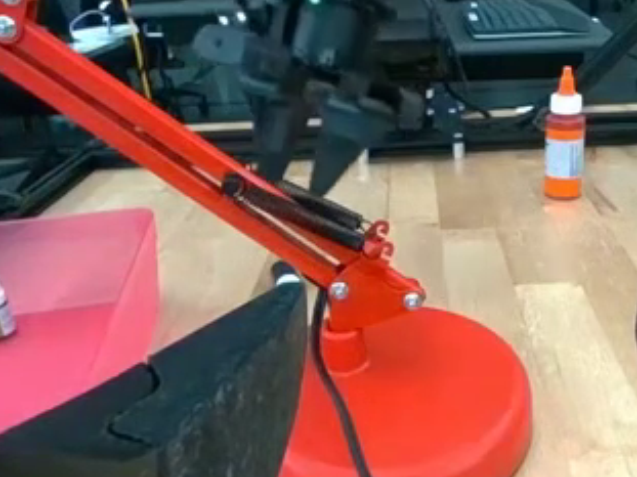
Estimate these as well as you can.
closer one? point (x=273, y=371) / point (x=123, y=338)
point (x=273, y=371)
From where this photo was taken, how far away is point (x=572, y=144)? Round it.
~23 inches
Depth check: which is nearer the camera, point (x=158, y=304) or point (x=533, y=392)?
point (x=533, y=392)
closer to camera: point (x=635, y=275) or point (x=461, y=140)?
point (x=635, y=275)
